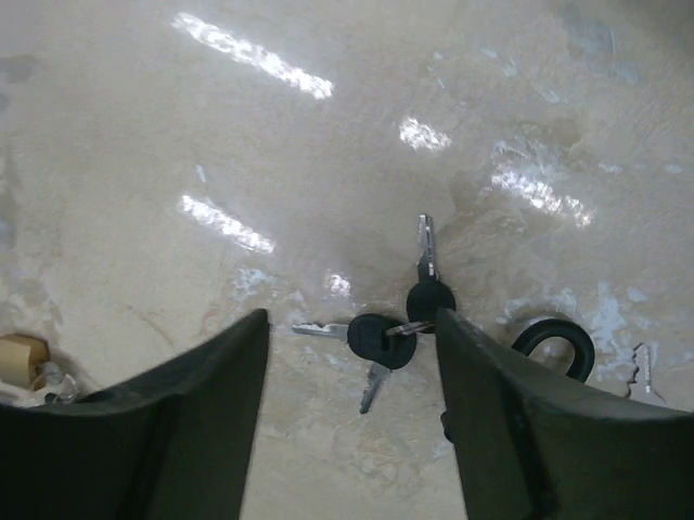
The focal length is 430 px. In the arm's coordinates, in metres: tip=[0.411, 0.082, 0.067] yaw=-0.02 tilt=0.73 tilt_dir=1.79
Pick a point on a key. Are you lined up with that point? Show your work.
Key: pixel (380, 373)
Where the gripper would land if it went straight down: (376, 285)
Error right in the image ≈ 0.002 m
Error up in the image ≈ -0.044 m
Image right, in the arm's axes = (cos(yaw), sin(yaw)) = (cos(-0.02), sin(-0.02)) = (1.000, -0.020)
Image up, in the arm's axes = (-sin(yaw), cos(yaw)) = (0.020, 1.000)
Move = error right · image right + error up · image up = 0.002 · (1.000, -0.020) + (-0.044) · (0.020, 1.000) = (0.001, -0.044) m
New position = tip + move = (0.411, 0.082) + (0.001, -0.044) = (0.412, 0.038) m
Distance to move = √(0.001² + (-0.044)²) = 0.044 m
Lined up (within 0.02 m)? 0.044 ≥ 0.02, so no
